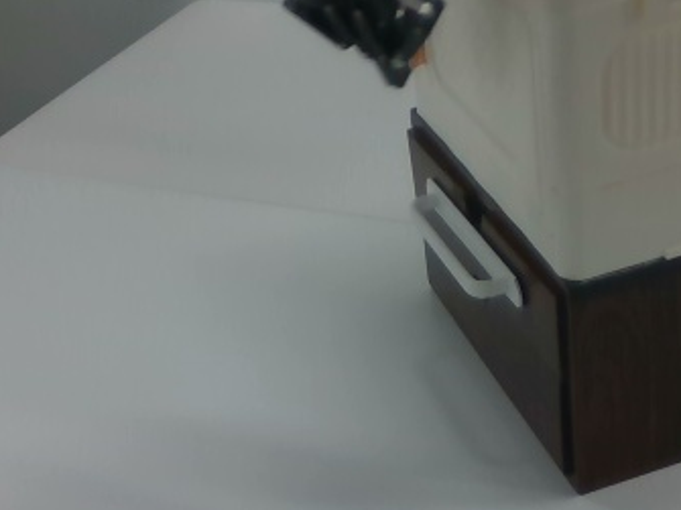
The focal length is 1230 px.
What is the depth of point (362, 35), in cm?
89.1
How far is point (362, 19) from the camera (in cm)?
85.1
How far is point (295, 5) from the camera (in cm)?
89.2
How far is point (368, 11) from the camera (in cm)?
84.8
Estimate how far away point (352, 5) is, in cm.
85.6
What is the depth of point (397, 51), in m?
0.885
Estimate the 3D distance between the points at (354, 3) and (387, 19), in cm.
2.5
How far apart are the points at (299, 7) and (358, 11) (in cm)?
6.7
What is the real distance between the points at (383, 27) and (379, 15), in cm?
1.8
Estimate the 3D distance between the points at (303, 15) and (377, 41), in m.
0.063
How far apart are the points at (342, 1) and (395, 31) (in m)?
0.089
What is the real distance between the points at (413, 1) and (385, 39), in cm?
5.0
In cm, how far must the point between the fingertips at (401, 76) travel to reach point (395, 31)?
5.3
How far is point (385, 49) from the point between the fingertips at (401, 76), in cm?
5.4
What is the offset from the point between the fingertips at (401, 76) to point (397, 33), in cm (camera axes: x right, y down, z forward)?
-0.5, -2.3, -4.9
